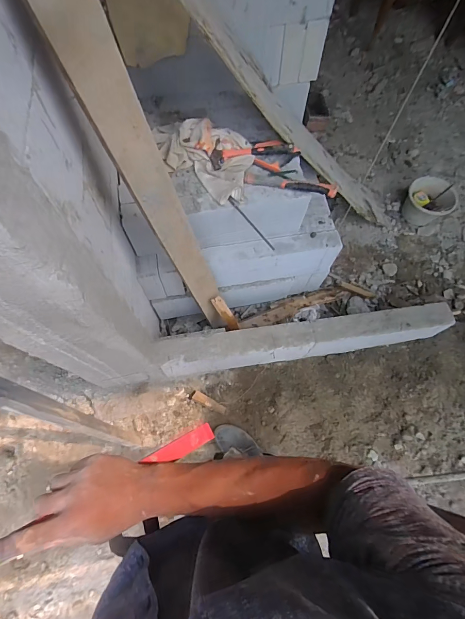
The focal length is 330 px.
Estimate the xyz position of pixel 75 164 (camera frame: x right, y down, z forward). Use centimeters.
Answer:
(-31.6, -29.2, 65.5)

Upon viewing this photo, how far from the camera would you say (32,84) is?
508 millimetres

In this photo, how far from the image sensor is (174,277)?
1.23 metres

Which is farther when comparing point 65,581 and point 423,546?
point 65,581

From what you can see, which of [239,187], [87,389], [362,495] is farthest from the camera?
[87,389]

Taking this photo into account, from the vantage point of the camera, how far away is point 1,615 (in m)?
1.14

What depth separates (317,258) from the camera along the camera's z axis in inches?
50.34

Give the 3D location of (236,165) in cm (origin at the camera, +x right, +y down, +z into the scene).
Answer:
(1.4, -47.1, 106.7)

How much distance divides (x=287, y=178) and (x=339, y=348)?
0.69 meters

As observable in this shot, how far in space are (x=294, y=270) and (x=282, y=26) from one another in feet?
2.67

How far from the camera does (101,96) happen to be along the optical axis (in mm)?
559

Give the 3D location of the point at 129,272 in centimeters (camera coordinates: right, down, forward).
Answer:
(-33.5, -12.2, 106.3)

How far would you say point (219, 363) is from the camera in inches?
48.98

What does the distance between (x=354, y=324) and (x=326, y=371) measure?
0.914 feet

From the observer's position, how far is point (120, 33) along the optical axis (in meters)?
0.95

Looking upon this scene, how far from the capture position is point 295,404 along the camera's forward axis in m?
1.42

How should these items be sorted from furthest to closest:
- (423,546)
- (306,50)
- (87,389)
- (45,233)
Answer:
(87,389) → (306,50) → (45,233) → (423,546)

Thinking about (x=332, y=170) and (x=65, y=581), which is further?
(x=332, y=170)

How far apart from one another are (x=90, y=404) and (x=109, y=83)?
3.926 feet

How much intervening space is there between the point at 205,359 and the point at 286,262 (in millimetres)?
482

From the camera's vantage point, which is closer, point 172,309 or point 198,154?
point 198,154

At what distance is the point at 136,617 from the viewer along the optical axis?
0.30 m

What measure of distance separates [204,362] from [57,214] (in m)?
0.81
